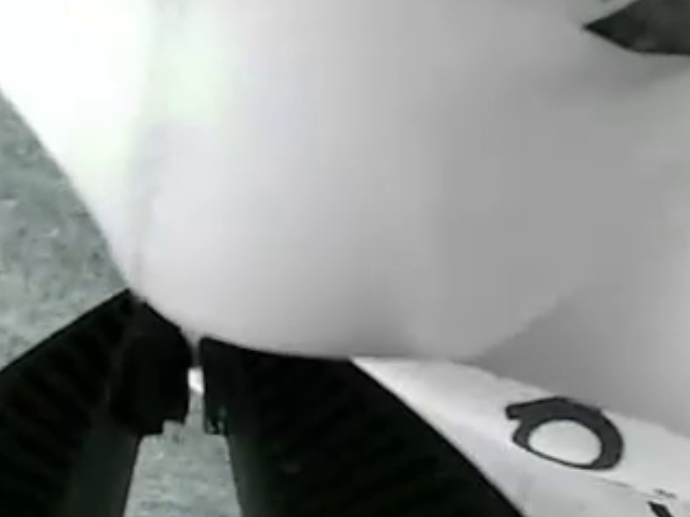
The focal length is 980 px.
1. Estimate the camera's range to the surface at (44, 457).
Approximately 0.096 m.
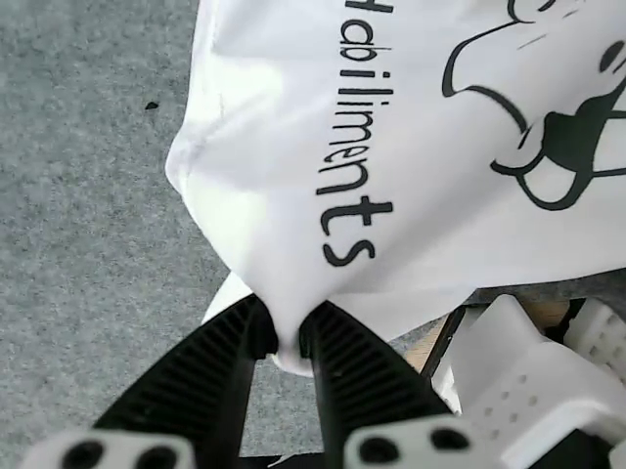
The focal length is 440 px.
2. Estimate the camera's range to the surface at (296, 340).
Approximately 0.126 m.
